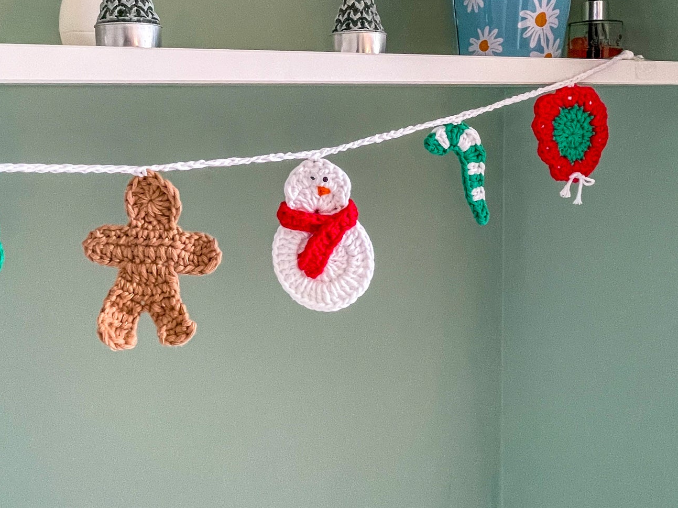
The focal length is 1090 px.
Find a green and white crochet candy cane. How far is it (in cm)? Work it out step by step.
Position in the image: (468, 162)
Endpoints: (447, 123), (488, 221)
Span in the image = √((488 − 447)² + (221 − 123)²) = 106 px
Physical span ≈ 9.0 cm
Distance = focal length × physical span ÷ span in the image = 1090 × 9.0 ÷ 106 = 92.5 cm
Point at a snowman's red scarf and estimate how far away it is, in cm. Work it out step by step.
Position in the image: (318, 234)
Endpoints: (297, 265), (350, 200)
Span in the image = √((350 − 297)² + (265 − 200)²) = 84 px
Physical span ≈ 6.7 cm
Distance = focal length × physical span ÷ span in the image = 1090 × 6.7 ÷ 84 = 86.9 cm
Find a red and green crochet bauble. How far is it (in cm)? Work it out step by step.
Position in the image: (570, 135)
Endpoints: (569, 88), (577, 203)
Span in the image = √((577 − 569)² + (203 − 88)²) = 115 px
Physical span ≈ 10.1 cm
Distance = focal length × physical span ÷ span in the image = 1090 × 10.1 ÷ 115 = 95.7 cm
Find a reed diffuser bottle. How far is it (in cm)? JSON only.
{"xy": [594, 8], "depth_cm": 105.5}
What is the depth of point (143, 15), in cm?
82.9
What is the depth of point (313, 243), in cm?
86.2
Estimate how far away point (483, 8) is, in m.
1.00
